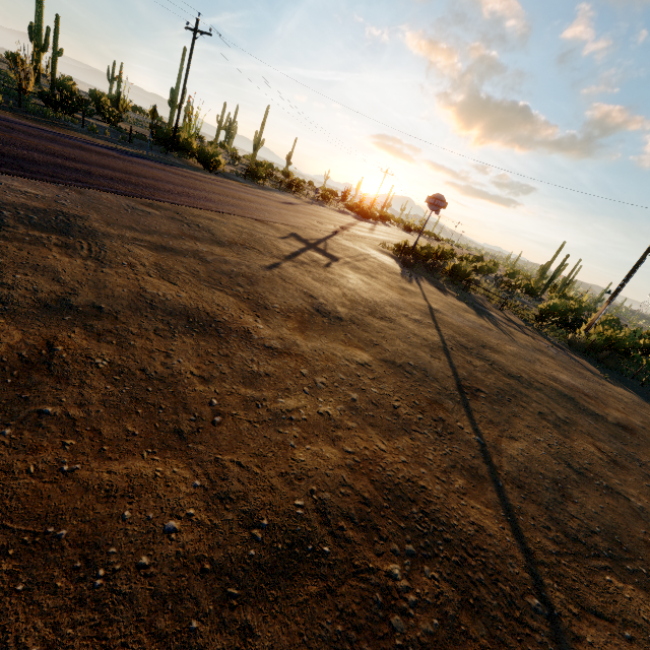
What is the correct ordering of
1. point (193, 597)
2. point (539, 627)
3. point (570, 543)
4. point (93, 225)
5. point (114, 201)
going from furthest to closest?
point (114, 201) > point (93, 225) > point (570, 543) > point (539, 627) > point (193, 597)

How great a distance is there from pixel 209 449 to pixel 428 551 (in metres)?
2.43

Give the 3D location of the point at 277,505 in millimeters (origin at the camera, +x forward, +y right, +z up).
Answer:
(3027, -440, -1679)

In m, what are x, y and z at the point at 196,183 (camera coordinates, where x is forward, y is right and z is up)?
(15.84, -6.26, 6.91)

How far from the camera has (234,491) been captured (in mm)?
2975

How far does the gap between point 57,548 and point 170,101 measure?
155ft

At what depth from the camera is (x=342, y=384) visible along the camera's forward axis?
541cm

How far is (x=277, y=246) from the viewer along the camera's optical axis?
36.8 ft

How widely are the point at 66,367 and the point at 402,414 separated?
4.50 metres

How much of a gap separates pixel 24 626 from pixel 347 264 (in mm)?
12679

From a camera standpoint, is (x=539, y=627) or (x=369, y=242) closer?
(x=539, y=627)

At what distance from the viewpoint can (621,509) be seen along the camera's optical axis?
544cm

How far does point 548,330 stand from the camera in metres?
19.9

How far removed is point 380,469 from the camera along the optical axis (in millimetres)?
3982

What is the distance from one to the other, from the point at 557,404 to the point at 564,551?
5.62 m

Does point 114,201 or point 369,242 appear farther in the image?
point 369,242

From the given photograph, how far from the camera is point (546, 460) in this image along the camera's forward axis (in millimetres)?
5816

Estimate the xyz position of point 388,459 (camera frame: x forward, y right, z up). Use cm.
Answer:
(420, 82, -174)

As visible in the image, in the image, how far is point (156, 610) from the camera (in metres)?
2.08

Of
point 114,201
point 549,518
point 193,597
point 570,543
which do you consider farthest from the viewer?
point 114,201

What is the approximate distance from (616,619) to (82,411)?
587cm

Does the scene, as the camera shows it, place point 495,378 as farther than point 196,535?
Yes

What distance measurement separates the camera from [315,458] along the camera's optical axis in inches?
147
